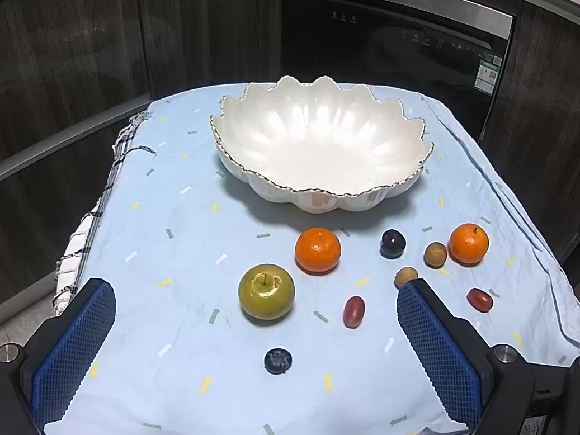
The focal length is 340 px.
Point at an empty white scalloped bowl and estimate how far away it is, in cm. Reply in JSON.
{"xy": [319, 144], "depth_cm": 48.9}
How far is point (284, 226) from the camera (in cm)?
37.7
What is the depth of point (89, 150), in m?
0.70
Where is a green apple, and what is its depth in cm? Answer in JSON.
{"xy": [265, 291], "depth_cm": 26.7}
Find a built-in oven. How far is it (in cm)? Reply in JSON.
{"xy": [394, 43], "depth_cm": 66.1}
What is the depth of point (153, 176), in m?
0.44
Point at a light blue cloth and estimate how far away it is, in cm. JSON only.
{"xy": [170, 406], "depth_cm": 22.2}
